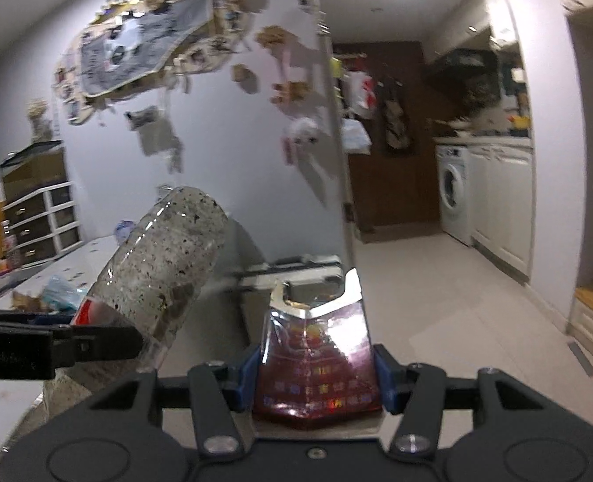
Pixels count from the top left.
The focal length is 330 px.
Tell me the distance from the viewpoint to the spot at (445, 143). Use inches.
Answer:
104.1 inches from the camera.
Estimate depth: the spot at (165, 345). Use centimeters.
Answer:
I'd say 18.1 centimeters.
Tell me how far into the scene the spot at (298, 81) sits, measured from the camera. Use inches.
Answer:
Depth: 41.5 inches.
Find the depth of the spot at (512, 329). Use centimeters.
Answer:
Maybe 134.3 centimeters.
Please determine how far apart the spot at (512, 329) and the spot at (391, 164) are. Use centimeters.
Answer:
approx 215.4 centimeters
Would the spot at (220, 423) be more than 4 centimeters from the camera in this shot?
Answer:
Yep
